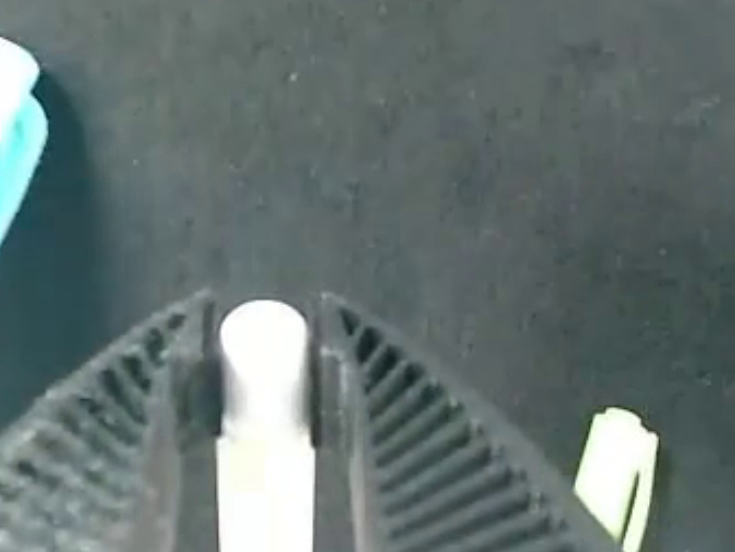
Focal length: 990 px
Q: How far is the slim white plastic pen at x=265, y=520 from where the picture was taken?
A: about 136 mm
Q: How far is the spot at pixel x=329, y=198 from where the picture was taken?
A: about 248 mm
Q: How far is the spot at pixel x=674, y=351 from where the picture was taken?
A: about 235 mm
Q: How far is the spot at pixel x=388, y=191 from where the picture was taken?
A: about 247 mm
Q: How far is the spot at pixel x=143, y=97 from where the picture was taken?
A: about 256 mm
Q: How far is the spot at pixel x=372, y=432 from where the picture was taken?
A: about 108 mm
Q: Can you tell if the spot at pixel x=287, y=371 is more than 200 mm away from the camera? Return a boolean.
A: false
